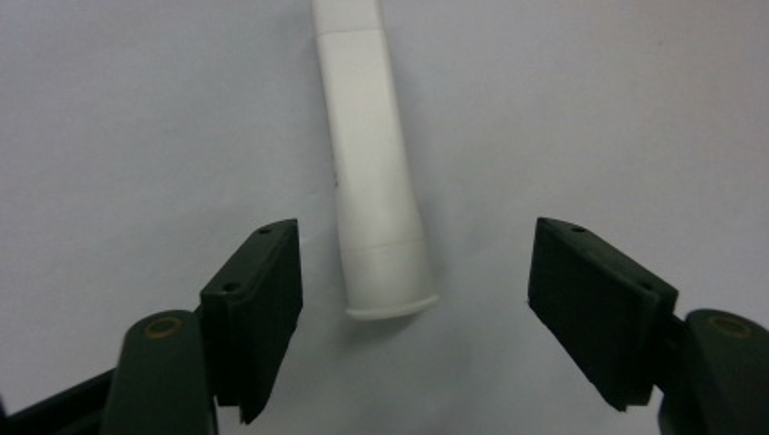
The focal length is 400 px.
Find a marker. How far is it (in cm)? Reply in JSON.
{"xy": [378, 164], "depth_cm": 10.6}
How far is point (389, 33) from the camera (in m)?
0.13
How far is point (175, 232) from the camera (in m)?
0.12
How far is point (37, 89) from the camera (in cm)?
11.6
